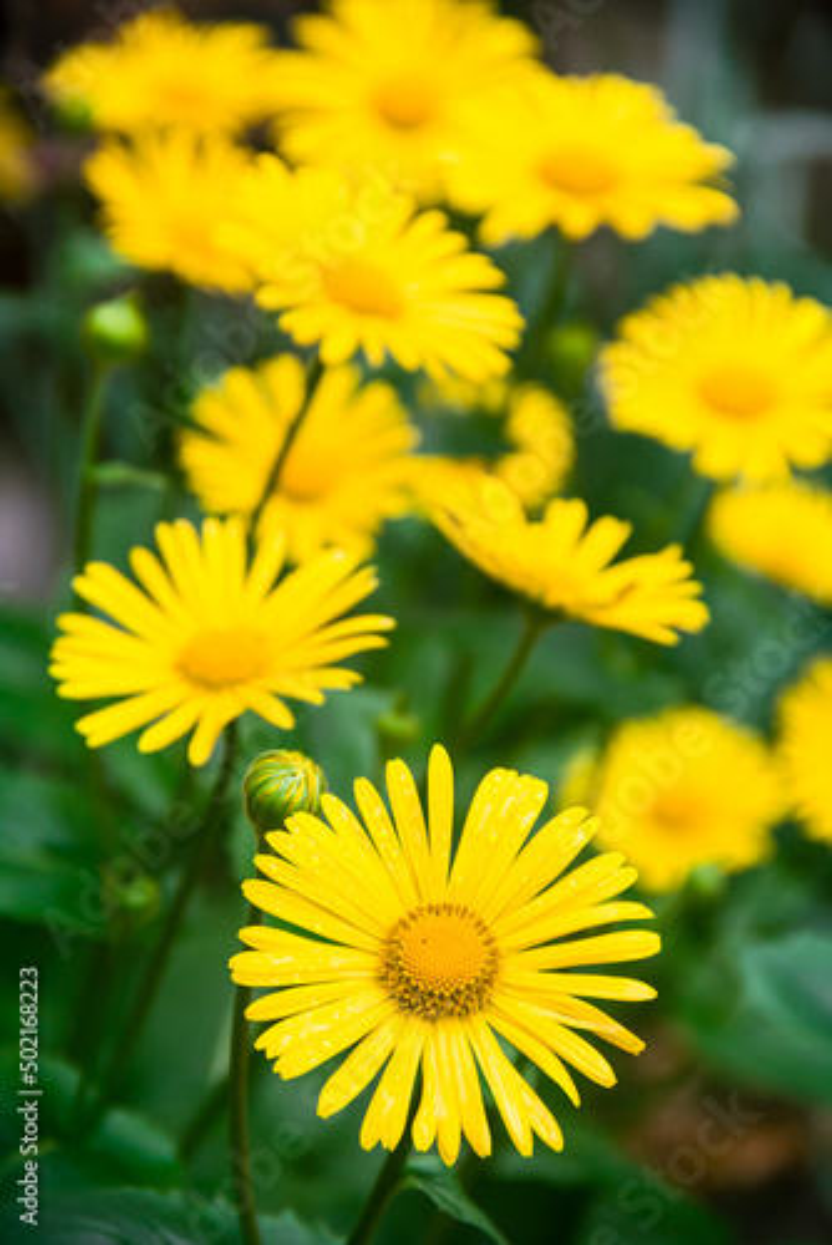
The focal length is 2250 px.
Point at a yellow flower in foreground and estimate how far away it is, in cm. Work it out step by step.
Location: (442, 957)
Endpoints: (242, 932), (651, 997)
Size in pixels = √((651 − 242)² + (997 − 932)²) = 414 px
Physical size ≈ 5.5 cm
Depth = focal length × physical size / size in pixels = 2250 × 5.5 / 414 = 29.9 cm
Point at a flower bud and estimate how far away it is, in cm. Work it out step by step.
Location: (280, 788)
Endpoints: (247, 810), (315, 765)
Size in pixels = √((315 − 247)² + (810 − 765)²) = 82 px
Physical size ≈ 1.1 cm
Depth = focal length × physical size / size in pixels = 2250 × 1.1 / 82 = 30.2 cm
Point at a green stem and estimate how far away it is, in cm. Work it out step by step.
Location: (170, 927)
Endpoints: (90, 1121), (235, 723)
Size in pixels = √((235 − 90)² + (1121 − 723)²) = 424 px
Physical size ≈ 7.1 cm
Depth = focal length × physical size / size in pixels = 2250 × 7.1 / 424 = 37.7 cm
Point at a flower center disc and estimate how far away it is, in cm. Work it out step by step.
Location: (439, 962)
Endpoints: (384, 949), (494, 974)
Size in pixels = √((494 − 384)² + (974 − 949)²) = 113 px
Physical size ≈ 1.5 cm
Depth = focal length × physical size / size in pixels = 2250 × 1.5 / 113 = 29.9 cm
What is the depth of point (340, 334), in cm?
38.1
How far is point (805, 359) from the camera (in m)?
0.471
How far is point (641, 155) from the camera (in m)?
0.476
